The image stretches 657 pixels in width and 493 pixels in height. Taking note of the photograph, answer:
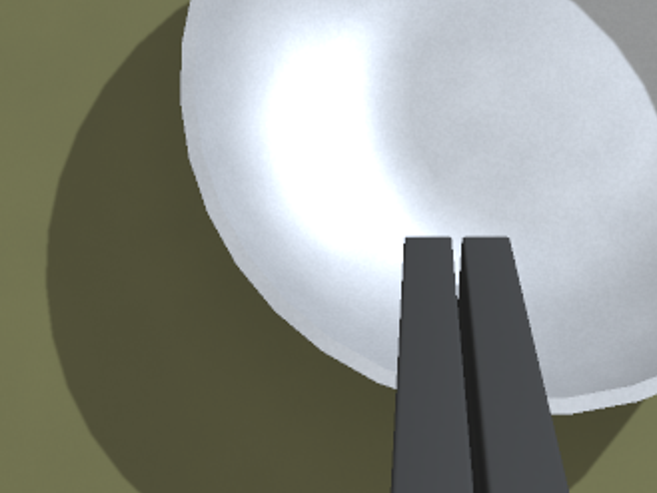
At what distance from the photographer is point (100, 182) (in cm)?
29.1

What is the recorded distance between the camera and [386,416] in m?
0.27

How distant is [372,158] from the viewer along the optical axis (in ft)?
0.89

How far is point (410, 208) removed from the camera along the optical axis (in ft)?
0.88

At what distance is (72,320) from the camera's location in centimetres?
28.6
